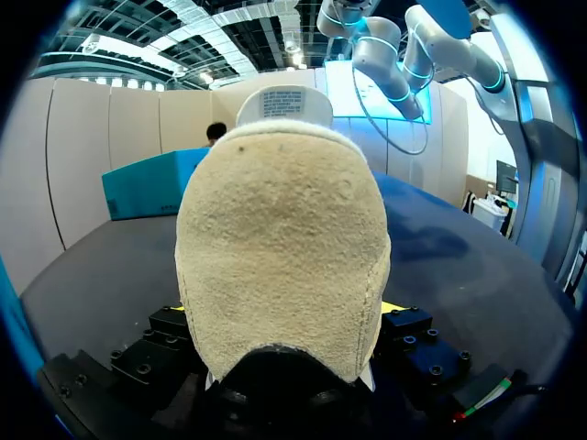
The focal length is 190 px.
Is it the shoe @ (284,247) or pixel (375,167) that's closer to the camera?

The shoe @ (284,247)

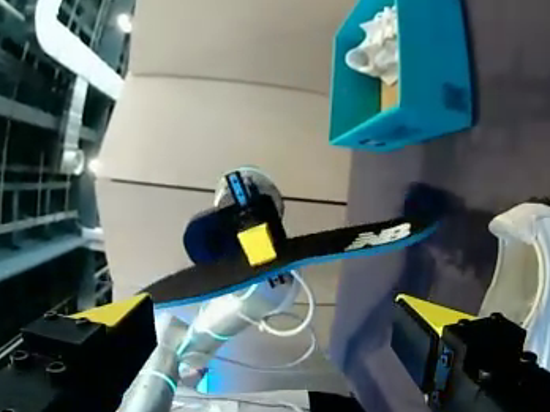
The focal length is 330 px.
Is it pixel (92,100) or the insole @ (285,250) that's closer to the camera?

The insole @ (285,250)

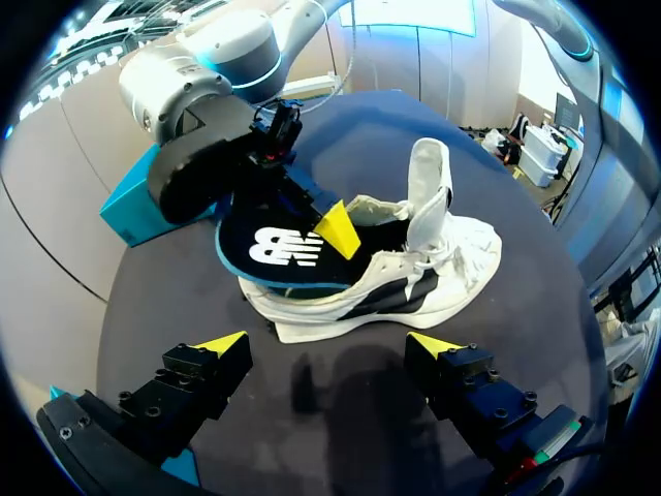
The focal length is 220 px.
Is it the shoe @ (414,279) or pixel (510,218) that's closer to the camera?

The shoe @ (414,279)

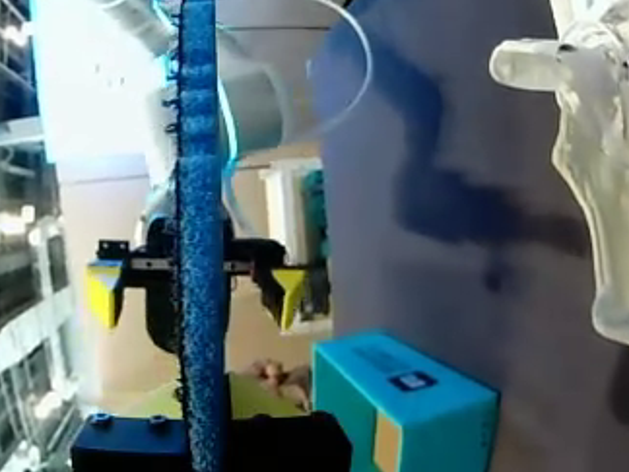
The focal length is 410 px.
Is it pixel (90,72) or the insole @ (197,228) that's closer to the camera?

The insole @ (197,228)

